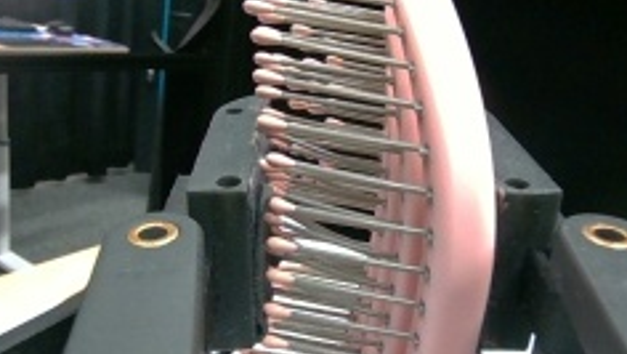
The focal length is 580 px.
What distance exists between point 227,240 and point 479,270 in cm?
3.5

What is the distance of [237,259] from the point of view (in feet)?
0.278

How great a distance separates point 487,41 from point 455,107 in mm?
1199

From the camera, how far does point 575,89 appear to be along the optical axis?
1117mm

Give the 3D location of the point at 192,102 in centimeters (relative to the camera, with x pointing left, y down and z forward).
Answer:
(33.2, -20.5, 157.3)

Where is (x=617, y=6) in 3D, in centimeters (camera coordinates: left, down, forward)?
(-55.8, -31.2, 104.9)

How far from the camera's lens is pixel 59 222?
2093mm

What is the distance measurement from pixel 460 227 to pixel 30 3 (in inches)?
86.05

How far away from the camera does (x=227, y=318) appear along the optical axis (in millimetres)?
88

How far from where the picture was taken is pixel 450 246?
76mm

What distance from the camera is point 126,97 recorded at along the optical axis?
8.346ft

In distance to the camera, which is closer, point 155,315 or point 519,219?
point 155,315

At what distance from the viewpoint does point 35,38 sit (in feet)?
4.488

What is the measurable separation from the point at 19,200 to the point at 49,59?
123.6 centimetres

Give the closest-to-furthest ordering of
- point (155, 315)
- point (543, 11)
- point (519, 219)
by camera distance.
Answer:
point (155, 315) < point (519, 219) < point (543, 11)

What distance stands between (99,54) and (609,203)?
1116mm

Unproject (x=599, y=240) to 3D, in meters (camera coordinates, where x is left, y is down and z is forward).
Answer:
(-0.037, 0.008, 0.076)

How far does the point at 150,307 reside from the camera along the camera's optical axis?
63 mm

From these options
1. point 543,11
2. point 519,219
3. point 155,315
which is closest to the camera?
point 155,315

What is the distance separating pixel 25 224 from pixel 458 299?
7.313ft

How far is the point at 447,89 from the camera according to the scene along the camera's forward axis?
8.1 centimetres
